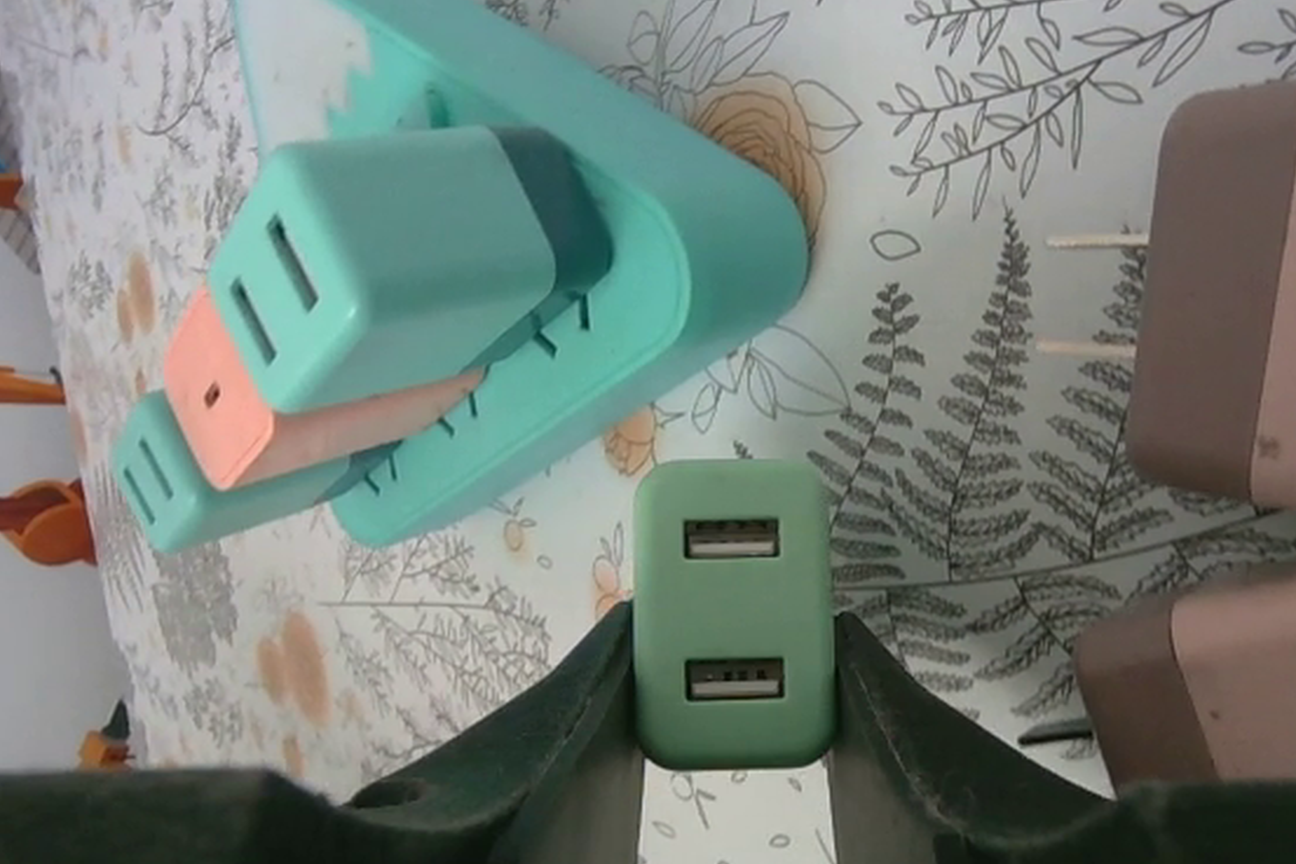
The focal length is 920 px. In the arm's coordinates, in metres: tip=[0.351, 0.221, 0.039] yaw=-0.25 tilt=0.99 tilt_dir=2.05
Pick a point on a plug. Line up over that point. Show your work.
Plug: pixel (732, 539)
Where the gripper would land: (840, 599)
Offset right in the image ≈ 0.018 m, ignoring height (the point only appears left of the landing spot because of the viewpoint)
Offset up in the image ≈ 0.021 m
Image right, in the arm's axes = (cos(yaw), sin(yaw)) = (cos(-0.25), sin(-0.25)) = (0.969, -0.247)
Image up, in the arm's axes = (-sin(yaw), cos(yaw)) = (0.247, 0.969)
Move = offset right × image right + offset up × image up = 0.018 × (0.969, -0.247) + 0.021 × (0.247, 0.969) = (0.023, 0.016) m
Goal = tip + move = (0.351, 0.221) + (0.023, 0.016) = (0.374, 0.237) m
Distance to move = √(0.023² + 0.016²) = 0.028 m
Lined up before moving (within 0.02 m)? 0.028 ≥ 0.02, so no
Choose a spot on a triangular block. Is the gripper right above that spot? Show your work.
Triangular block: pixel (582, 305)
Where the gripper would land: (840, 599)
Offset right in the image ≈ -0.031 m
Offset up in the image ≈ 0.052 m
Image right, in the arm's axes = (cos(yaw), sin(yaw)) = (cos(-0.25), sin(-0.25)) = (0.969, -0.247)
Image up, in the arm's axes = (-sin(yaw), cos(yaw)) = (0.247, 0.969)
Move = offset right × image right + offset up × image up = -0.031 × (0.969, -0.247) + 0.052 × (0.247, 0.969) = (-0.017, 0.058) m
Goal = tip + move = (0.351, 0.221) + (-0.017, 0.058) = (0.334, 0.279) m
Distance to move = √((-0.017)² + 0.058²) = 0.060 m
Lined up (within 0.02 m)? 0.060 ≥ 0.02, so no
